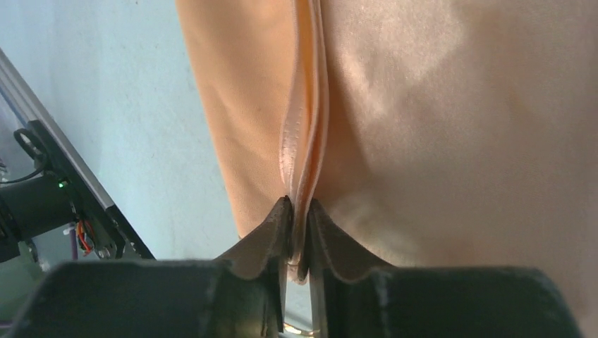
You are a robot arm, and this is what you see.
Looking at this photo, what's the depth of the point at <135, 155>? The point at <135, 155> appears at a camera distance of 10.1 inches.
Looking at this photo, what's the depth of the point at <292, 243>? The point at <292, 243> appears at a camera distance of 5.0 inches.
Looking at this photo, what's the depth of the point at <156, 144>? The point at <156, 144> appears at a camera distance of 9.0 inches.
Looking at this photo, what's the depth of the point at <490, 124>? The point at <490, 124> appears at a camera distance of 3.9 inches.
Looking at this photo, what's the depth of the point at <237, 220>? The point at <237, 220> appears at a camera distance of 7.5 inches.
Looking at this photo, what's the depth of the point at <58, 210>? The point at <58, 210> appears at a camera distance of 13.3 inches.
